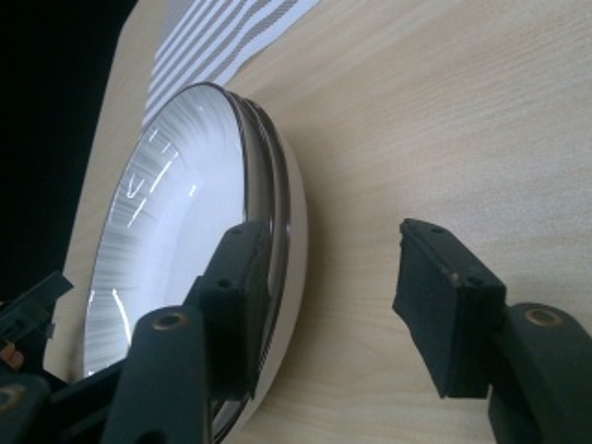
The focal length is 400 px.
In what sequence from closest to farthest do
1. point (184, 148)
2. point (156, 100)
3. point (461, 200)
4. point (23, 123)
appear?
1. point (461, 200)
2. point (184, 148)
3. point (156, 100)
4. point (23, 123)

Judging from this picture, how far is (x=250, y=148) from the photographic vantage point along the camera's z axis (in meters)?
0.157

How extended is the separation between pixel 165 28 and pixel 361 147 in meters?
0.405

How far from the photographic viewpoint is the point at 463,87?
0.463 feet

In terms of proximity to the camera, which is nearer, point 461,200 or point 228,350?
point 228,350

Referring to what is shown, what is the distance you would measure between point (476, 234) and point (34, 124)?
124.0cm

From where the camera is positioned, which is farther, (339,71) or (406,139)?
(339,71)

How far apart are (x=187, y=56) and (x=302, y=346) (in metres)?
0.320

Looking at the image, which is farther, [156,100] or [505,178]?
[156,100]

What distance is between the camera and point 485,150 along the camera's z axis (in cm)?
13.0

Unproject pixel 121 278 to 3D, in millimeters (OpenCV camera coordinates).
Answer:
(-119, 38, 273)

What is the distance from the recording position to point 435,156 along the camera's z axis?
0.472 ft

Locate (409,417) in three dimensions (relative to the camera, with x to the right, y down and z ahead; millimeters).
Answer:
(37, 63, 129)

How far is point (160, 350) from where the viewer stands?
0.198 feet

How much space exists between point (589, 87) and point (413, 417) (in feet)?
0.362

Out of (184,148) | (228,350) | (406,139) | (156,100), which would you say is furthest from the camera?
(156,100)

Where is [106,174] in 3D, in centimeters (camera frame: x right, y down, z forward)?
(-25.6, -6.4, 54.2)

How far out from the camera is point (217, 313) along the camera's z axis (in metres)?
0.072

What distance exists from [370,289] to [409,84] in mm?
83

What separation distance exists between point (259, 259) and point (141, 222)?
21.0cm

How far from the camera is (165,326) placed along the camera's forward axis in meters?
0.067

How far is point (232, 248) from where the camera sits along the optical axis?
3.43 inches

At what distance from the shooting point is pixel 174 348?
6.0 centimetres
